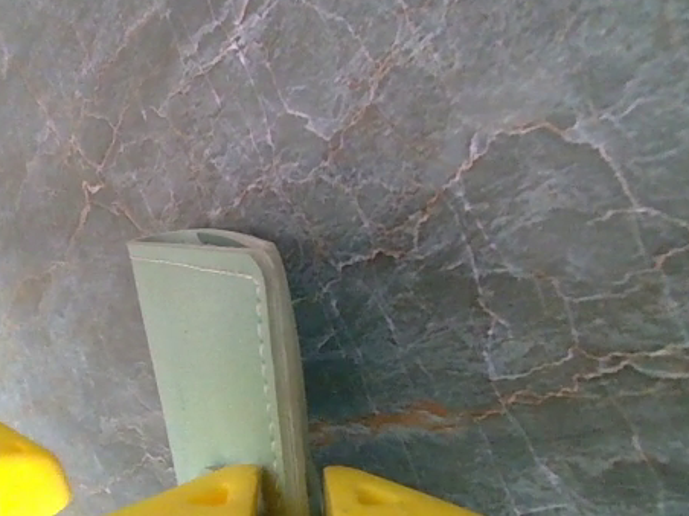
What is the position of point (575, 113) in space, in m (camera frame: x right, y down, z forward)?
(0.031, -0.020, 0.084)

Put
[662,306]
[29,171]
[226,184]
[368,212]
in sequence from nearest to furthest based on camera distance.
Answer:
[662,306] → [368,212] → [226,184] → [29,171]

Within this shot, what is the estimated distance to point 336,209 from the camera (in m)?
0.12

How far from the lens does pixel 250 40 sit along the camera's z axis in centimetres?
12.1

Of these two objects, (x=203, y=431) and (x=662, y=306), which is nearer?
(x=662, y=306)

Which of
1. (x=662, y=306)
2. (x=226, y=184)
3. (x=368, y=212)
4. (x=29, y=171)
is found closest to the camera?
(x=662, y=306)

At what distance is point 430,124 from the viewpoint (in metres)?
0.10

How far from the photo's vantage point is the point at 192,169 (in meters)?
0.14

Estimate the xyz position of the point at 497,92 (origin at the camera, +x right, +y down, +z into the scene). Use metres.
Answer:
(0.022, -0.024, 0.090)

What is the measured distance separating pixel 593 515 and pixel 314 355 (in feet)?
0.20

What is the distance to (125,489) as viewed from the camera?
21.5cm

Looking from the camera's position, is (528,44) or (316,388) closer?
(528,44)

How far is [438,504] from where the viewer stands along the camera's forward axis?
77 millimetres

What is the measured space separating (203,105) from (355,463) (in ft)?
0.28

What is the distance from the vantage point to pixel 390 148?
10.4 cm

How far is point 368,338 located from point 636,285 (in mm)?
50

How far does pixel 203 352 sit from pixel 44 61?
0.13 meters

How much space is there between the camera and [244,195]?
0.13 meters

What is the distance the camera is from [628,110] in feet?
0.26

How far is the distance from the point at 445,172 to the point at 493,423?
4.3 centimetres

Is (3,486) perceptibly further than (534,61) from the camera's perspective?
Yes

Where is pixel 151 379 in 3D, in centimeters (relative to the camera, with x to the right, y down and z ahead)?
(-6.1, 3.8, 18.2)

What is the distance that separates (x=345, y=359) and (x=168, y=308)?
0.04m
